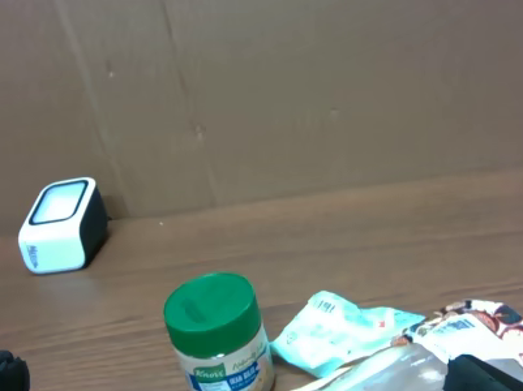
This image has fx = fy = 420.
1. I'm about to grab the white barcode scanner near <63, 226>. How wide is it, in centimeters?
12.2 cm
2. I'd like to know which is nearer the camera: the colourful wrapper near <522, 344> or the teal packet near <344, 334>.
the colourful wrapper
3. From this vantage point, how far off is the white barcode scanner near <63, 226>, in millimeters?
547 mm
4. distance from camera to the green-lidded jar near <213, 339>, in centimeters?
27.0 cm
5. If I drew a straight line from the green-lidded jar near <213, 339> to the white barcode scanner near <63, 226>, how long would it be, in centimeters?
35.7 cm
